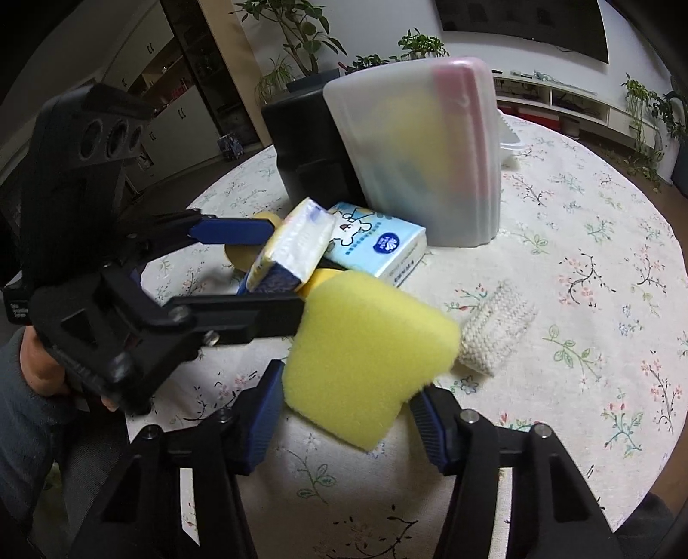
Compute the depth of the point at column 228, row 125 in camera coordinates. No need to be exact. It's about 200 centimetres away.
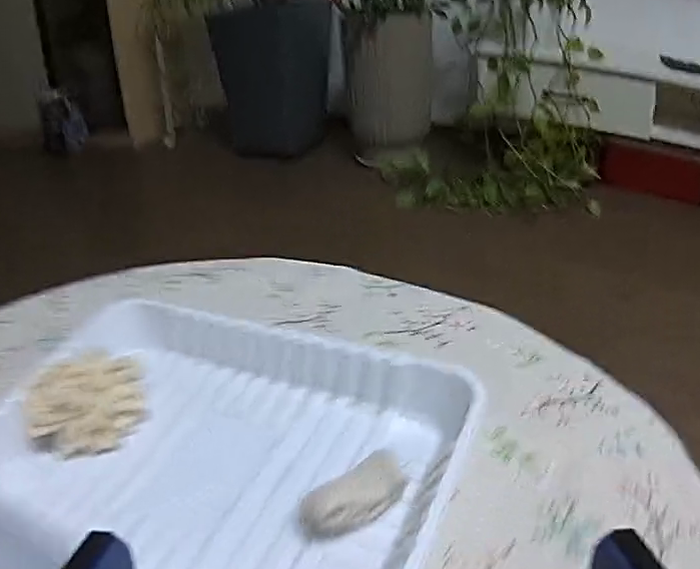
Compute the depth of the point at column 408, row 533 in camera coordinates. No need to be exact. It's about 27 centimetres away.
